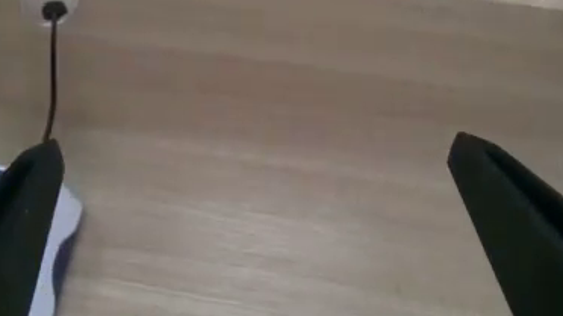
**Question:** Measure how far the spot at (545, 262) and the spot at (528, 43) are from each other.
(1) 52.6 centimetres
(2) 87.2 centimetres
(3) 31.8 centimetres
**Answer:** 1

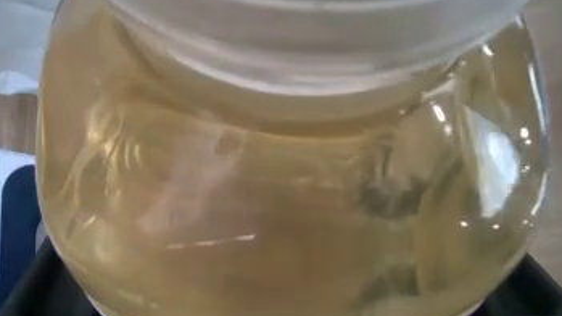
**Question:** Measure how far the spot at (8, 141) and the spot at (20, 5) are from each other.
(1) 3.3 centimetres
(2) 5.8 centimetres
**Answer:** 2

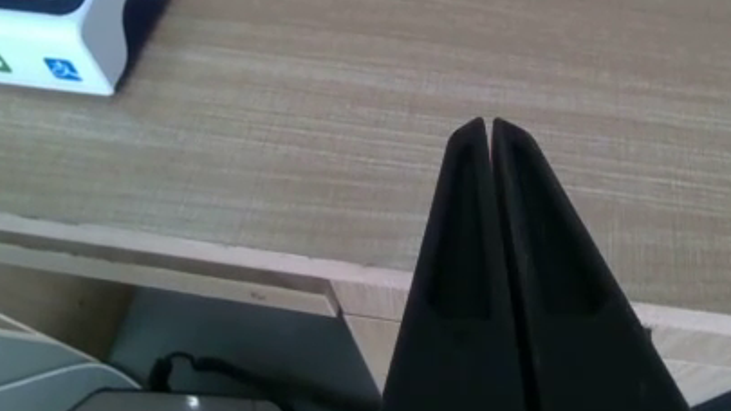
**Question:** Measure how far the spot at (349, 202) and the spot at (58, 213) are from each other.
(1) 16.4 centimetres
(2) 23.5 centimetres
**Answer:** 1

